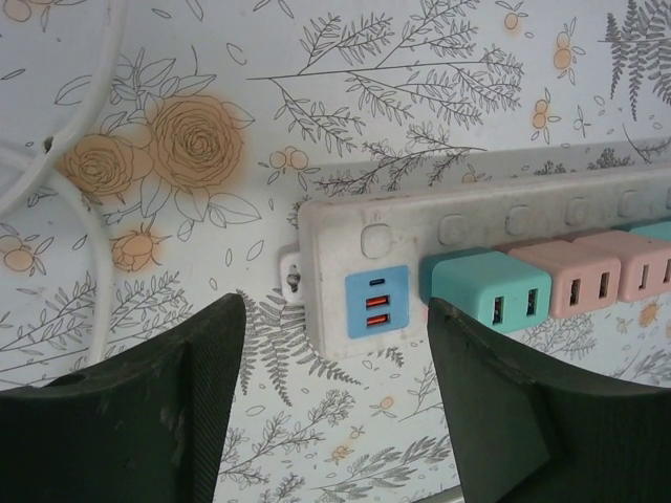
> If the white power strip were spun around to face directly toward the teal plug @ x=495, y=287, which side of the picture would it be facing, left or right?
Right.
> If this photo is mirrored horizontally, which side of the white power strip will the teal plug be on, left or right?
Left.
